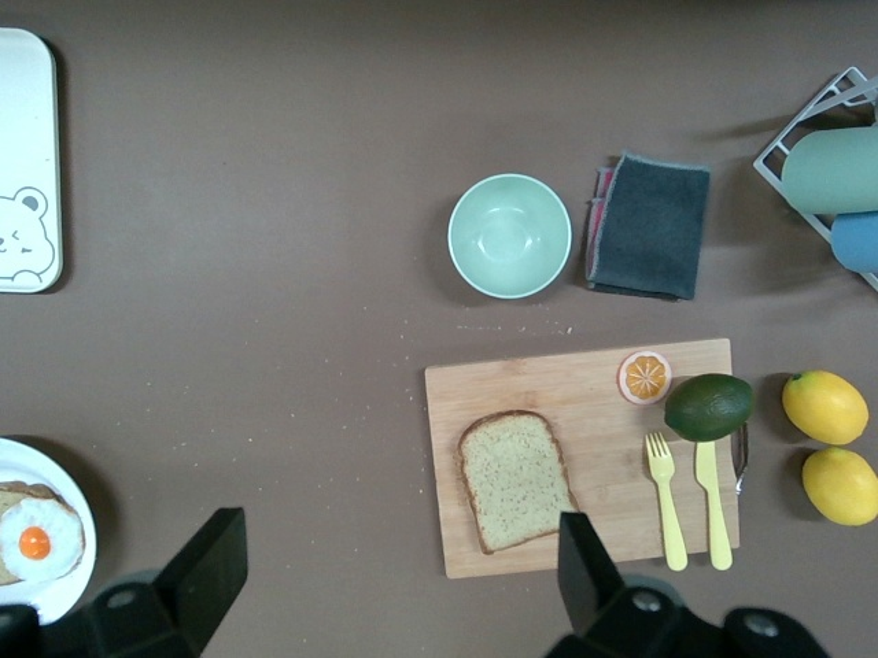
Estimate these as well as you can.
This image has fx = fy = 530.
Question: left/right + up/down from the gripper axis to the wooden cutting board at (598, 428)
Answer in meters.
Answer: right by 0.183 / down by 0.092

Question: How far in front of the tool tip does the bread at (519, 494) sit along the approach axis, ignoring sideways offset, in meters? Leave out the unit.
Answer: 0.381

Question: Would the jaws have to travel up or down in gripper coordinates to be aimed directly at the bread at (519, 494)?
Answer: down

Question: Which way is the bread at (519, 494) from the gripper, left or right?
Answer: right

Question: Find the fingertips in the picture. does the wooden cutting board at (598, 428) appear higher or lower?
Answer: higher

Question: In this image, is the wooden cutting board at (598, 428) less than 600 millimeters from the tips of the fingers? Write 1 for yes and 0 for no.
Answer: 1

